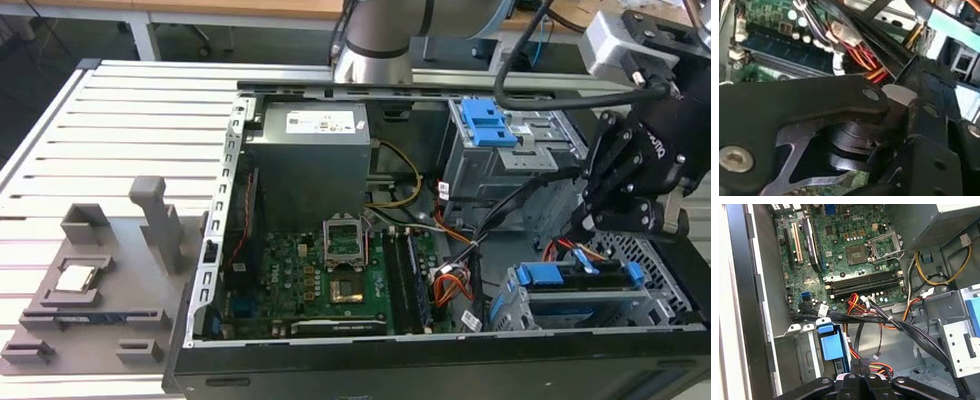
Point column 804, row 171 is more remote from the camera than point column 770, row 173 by 31 millimetres.
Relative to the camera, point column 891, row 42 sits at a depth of 269 millimetres.
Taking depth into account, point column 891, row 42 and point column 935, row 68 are 116 millimetres apart.
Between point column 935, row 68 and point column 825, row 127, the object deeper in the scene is point column 935, row 68.
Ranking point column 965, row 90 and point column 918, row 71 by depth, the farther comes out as point column 965, row 90.
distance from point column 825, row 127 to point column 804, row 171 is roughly 13 millimetres
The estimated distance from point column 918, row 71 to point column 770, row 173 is 90 millimetres.
